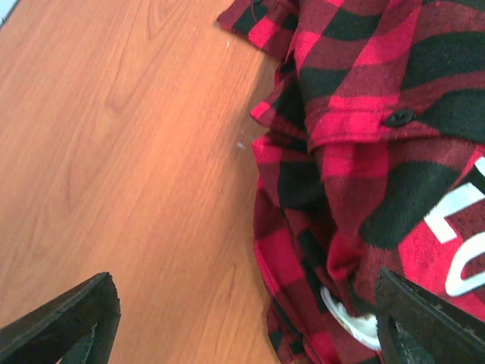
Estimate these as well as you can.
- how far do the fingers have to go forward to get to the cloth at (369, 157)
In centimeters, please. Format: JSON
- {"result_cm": 6.9}
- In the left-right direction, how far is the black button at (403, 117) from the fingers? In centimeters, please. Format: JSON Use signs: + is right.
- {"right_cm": 7.3}
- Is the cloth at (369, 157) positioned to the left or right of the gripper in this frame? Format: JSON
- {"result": "right"}
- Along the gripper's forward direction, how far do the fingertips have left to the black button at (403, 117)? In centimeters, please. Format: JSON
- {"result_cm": 6.5}
